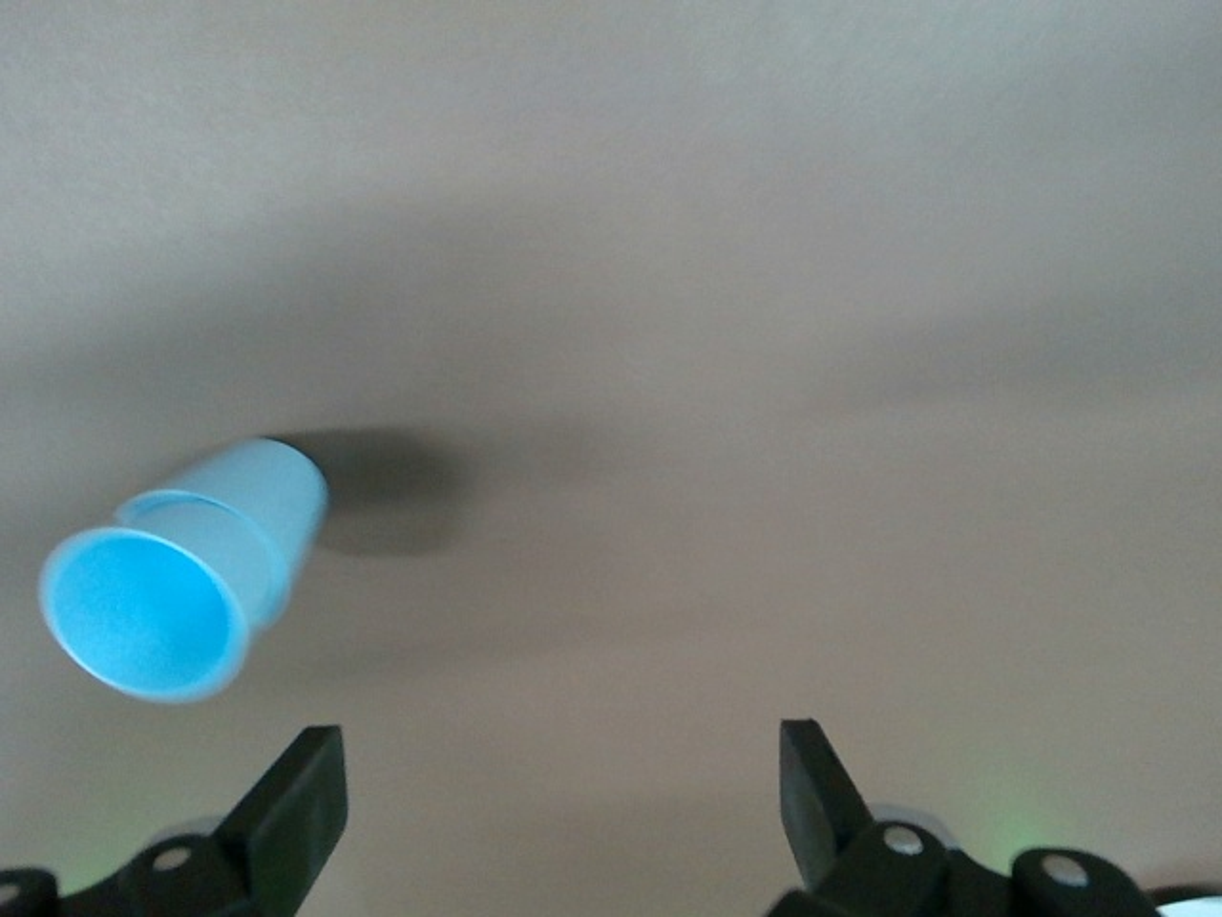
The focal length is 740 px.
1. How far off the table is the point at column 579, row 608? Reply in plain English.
Its height is 0 mm.
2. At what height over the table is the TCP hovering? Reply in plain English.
The tips are 230 mm up.
